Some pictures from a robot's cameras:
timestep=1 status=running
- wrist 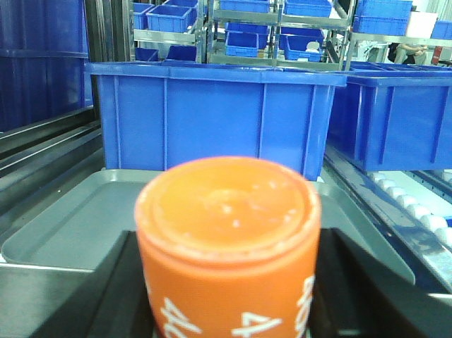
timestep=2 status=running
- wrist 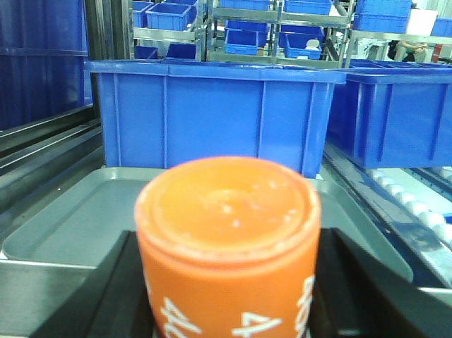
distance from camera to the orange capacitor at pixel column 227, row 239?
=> 2.9 inches
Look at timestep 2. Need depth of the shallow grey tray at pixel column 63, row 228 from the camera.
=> 14.6 inches
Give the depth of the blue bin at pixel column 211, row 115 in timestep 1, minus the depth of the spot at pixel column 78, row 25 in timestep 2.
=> -19.1 inches
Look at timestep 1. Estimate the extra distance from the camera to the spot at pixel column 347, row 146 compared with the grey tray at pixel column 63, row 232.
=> 12.7 inches
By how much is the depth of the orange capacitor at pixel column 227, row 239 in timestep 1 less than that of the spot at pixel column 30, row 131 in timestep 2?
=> 24.3 inches
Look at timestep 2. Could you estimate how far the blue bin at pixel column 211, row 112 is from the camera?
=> 19.3 inches
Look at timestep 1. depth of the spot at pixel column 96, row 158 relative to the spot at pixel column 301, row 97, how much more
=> 6.1 inches
